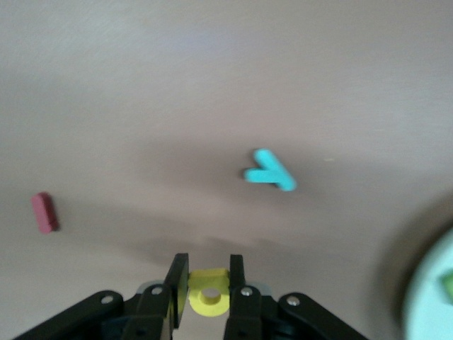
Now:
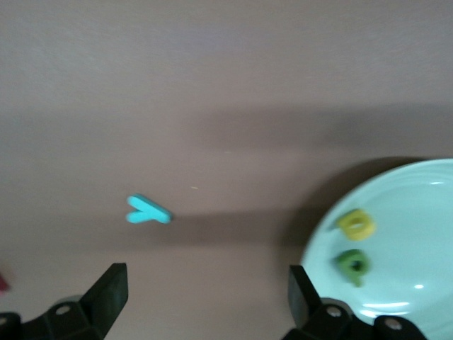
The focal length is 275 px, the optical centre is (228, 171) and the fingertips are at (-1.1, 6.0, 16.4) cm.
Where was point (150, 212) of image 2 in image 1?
[275, 173]
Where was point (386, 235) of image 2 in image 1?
out of view
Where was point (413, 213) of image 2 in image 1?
out of view
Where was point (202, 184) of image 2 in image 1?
[339, 158]
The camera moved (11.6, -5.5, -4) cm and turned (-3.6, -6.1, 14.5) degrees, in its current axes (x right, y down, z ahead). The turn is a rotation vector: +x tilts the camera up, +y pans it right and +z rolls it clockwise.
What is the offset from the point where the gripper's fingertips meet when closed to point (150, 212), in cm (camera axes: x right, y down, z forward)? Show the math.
Same point in image 1: (275, 173)
Lens distortion: small
With the camera's turn undone = (275, 173) rotated by (3.6, 6.1, -14.5) degrees = (302, 140)
Shift in x = 302 − 150 = 152 px
Pixels from centre = 302 − 228 = 74 px
Depth = (focal length × move right − pixels from centre × move ahead) / shift = (275 × 11.6 − 74 × (-4)) / 152 = (3190 − (-296)) / 152 = 3486 / 152 = 22.9 cm
Right of the camera = (x − centre x) × depth / focal length = (150 − 228) × 22.9 / 275 = -6.5 cm
Down from the camera = (y − centre y) × depth / focal length = (212 − 171) × 22.9 / 275 = 3.4 cm
Offset = (right, down, depth) − fingertips = (-6.5, 3.4, 22.9) − (-1.1, 6.0, 16.4) = (-5.4, -2.6, 6.5) cm
Between the fingers? no
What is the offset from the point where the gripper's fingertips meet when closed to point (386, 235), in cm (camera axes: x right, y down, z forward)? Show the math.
Same point in image 1: out of view, so can't triangulate
Estimated depth ≈ 23.0 cm
Right of the camera ≈ 13.4 cm
Down from the camera ≈ 5.5 cm
Offset = (right, down, depth) − fingertips = (13.4, 5.5, 23.0) − (-1.1, 6.0, 16.4) = (14.5, -0.5, 6.6) cm
Between the fingers? no
